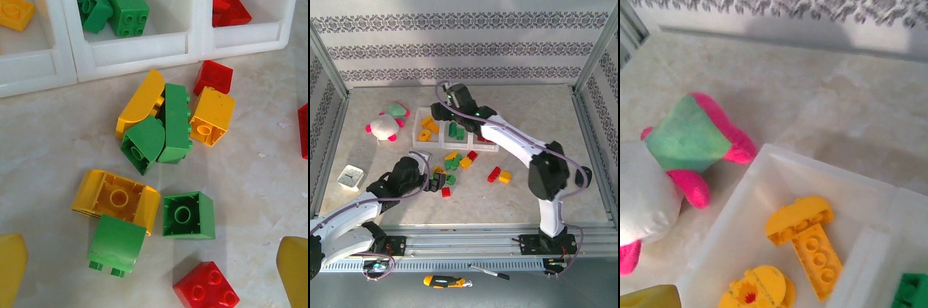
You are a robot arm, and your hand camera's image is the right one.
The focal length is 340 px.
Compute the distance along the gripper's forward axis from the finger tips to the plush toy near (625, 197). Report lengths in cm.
20.7 cm
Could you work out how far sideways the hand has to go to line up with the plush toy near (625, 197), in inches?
6.6 in to the left
